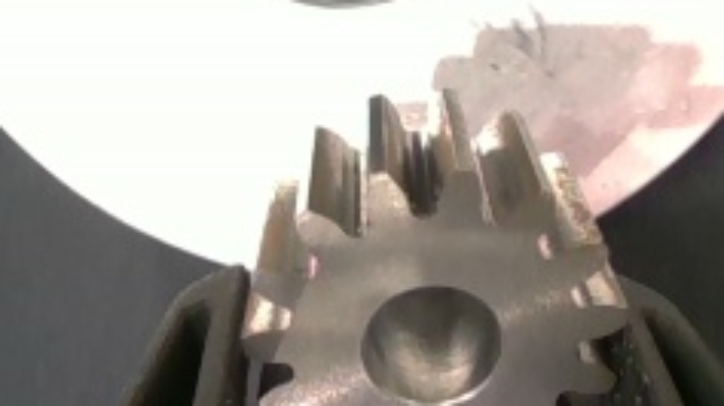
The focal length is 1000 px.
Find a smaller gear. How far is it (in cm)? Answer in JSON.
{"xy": [435, 352], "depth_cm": 11.8}
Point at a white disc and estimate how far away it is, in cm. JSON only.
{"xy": [62, 35], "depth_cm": 14.6}
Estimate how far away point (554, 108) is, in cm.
14.6
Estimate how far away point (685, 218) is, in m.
0.161
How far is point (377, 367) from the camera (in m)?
0.114
